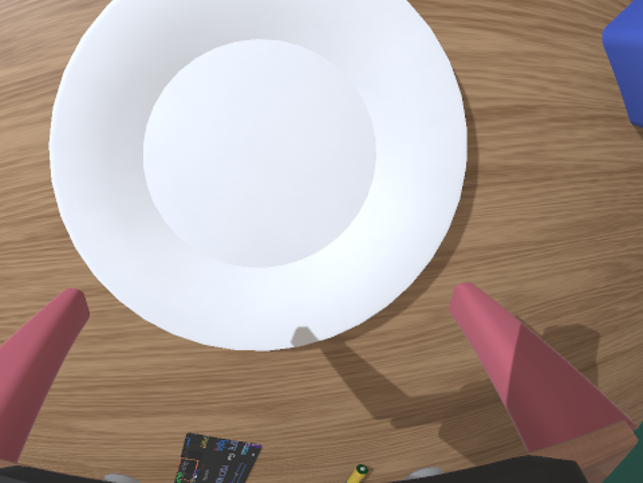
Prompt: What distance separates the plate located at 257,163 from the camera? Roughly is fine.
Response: 173 mm

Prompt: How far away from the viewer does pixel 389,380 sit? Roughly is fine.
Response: 245 mm

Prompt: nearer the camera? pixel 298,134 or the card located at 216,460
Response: pixel 298,134

